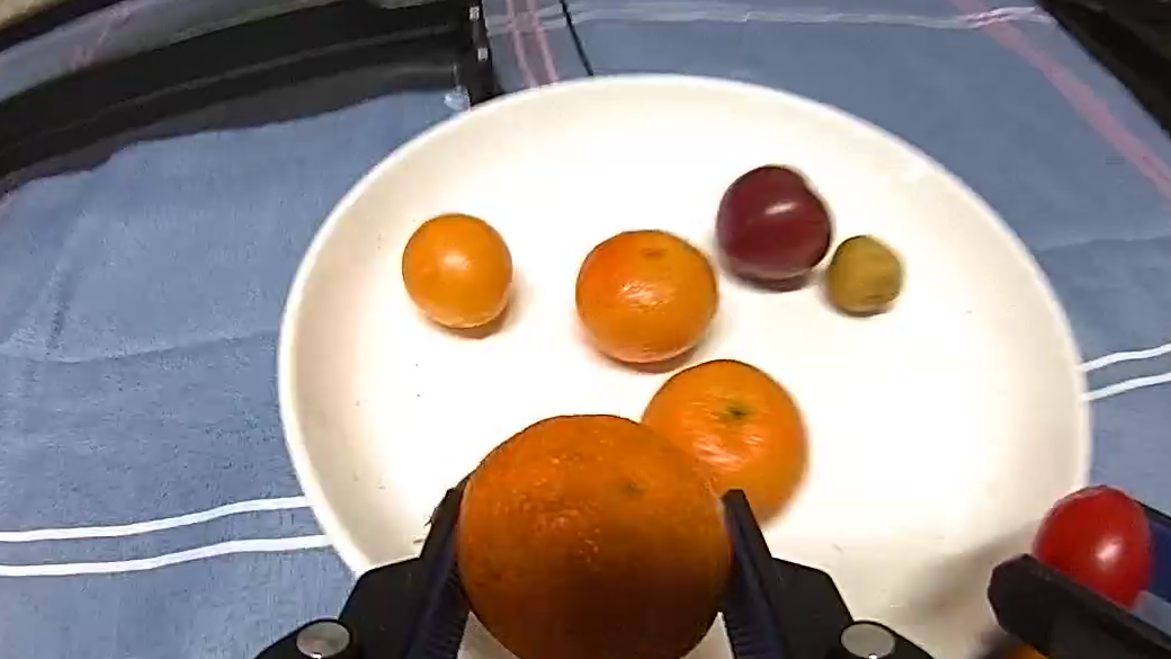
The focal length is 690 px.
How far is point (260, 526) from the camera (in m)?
0.184
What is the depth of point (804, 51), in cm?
37.4
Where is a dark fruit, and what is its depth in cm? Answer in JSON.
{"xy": [774, 230], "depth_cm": 22.1}
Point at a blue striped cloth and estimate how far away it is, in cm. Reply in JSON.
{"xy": [42, 484], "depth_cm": 18.4}
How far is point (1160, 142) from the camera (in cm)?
32.5
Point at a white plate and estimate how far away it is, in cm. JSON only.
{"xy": [949, 424], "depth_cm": 20.6}
